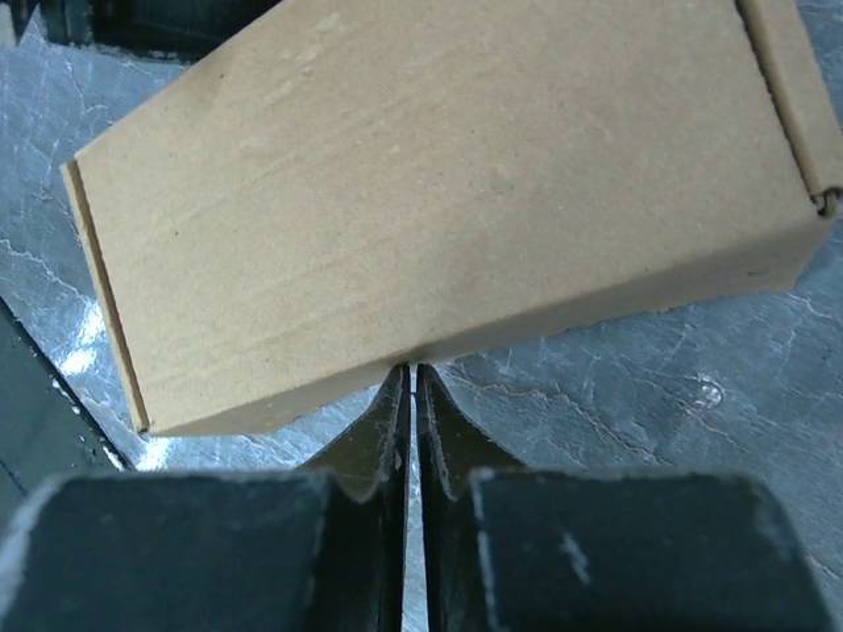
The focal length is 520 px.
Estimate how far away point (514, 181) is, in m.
0.104
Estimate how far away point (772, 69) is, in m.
0.086
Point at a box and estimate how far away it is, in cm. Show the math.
Pixel: (382, 183)
Edge pixels: (89, 266), (817, 67)
Size in pixels = √((817 - 89)² + (266 - 67)²) = 755 px
True size ≈ 18.2 cm
Depth = focal length · true size / size in pixels = 520 · 18.2 / 755 = 12.5 cm
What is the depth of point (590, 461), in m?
0.151
